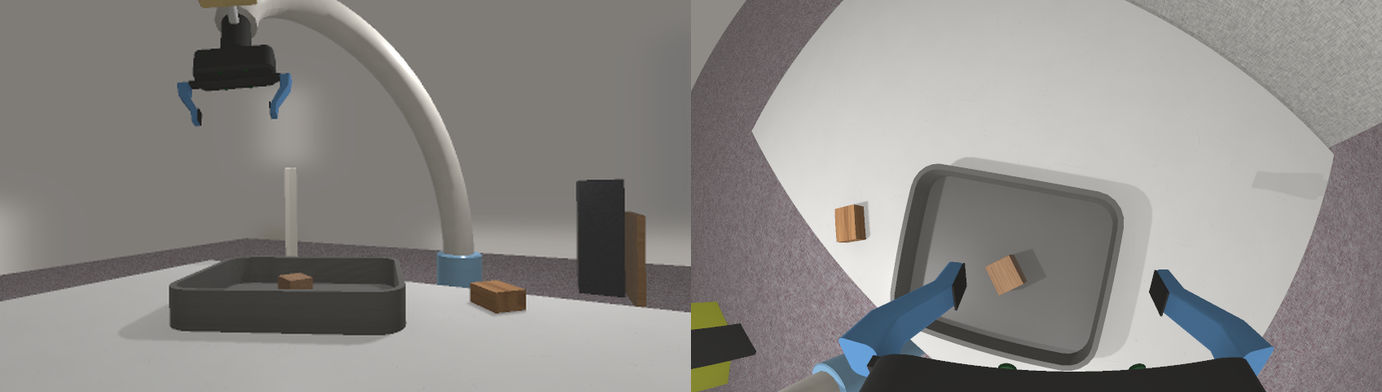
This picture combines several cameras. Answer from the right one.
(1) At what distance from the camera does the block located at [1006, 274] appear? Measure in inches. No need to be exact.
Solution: 14 in.
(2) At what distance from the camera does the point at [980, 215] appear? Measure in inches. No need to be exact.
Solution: 15 in.
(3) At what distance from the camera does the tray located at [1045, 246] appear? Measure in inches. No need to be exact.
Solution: 15 in.
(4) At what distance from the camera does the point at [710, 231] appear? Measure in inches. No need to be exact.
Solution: 49 in.
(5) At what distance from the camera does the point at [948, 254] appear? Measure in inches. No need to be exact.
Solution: 15 in.
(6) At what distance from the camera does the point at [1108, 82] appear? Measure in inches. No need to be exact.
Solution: 16 in.
